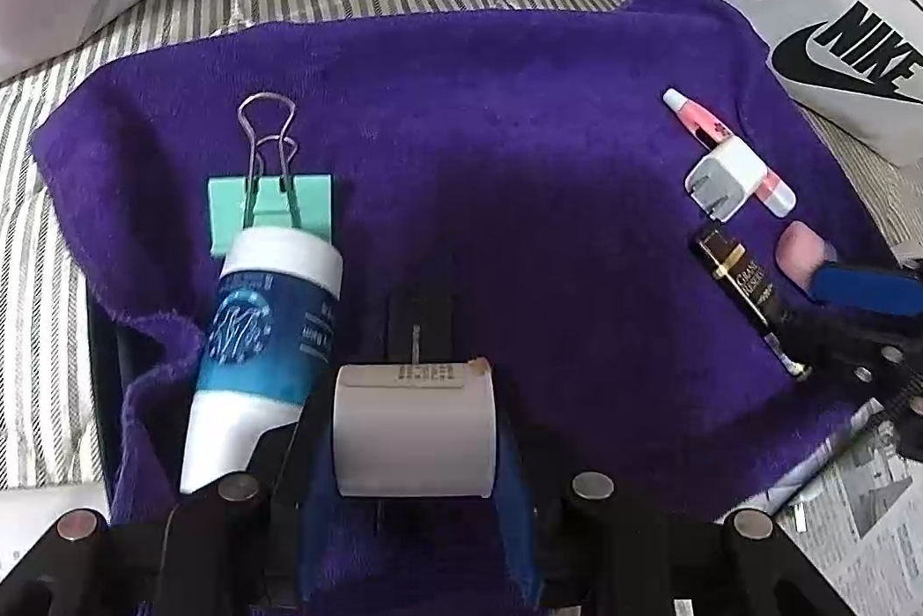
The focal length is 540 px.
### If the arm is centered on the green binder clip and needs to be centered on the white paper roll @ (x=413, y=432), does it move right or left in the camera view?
Right

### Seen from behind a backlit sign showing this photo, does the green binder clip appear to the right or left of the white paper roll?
Right

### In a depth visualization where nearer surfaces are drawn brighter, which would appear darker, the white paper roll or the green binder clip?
The green binder clip

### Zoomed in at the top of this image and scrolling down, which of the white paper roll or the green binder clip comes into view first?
The green binder clip

